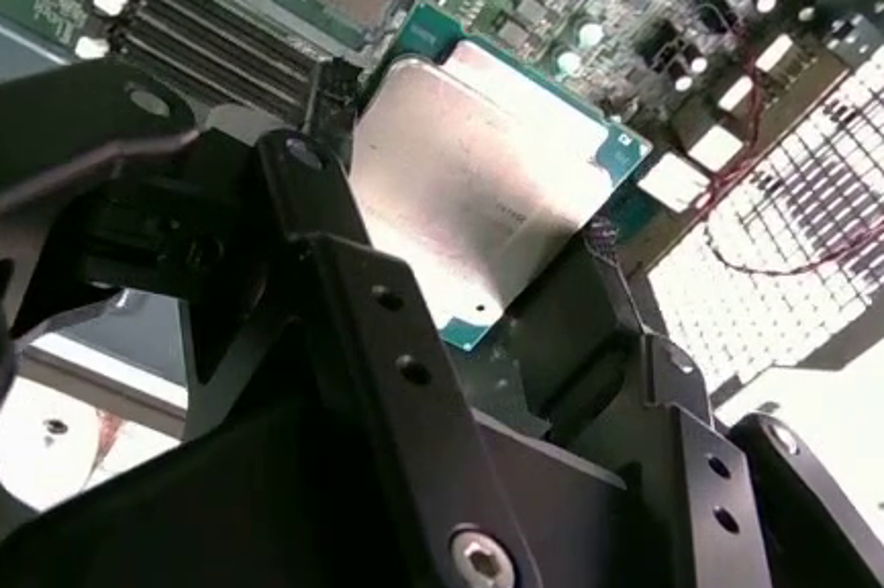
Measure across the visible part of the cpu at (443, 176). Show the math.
Physical size ≈ 4.5 cm
Edges: (357, 122), (558, 248)
Size in pixels = √((558 - 357)² + (248 - 122)²) = 237 px
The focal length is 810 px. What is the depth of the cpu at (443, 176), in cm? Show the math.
Distance = focal length × physical size / size in pixels = 810 × 4.5 / 237 = 15.4 cm
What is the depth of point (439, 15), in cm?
14.0
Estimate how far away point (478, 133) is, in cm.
14.3
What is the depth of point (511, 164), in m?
0.146
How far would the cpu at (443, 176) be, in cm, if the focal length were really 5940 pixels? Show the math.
Distance = focal length × physical size / size in pixels = 5940 × 4.5 / 237 = 112.8 cm
